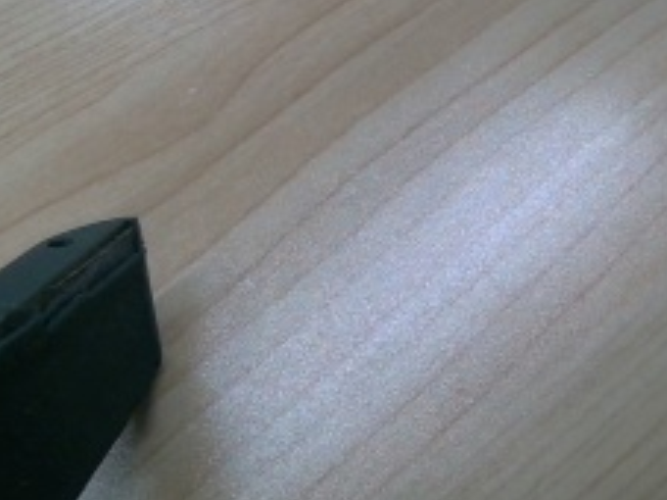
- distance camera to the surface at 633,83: 11.2 centimeters
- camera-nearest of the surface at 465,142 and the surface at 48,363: the surface at 48,363
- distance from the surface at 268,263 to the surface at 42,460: 4.6 centimeters
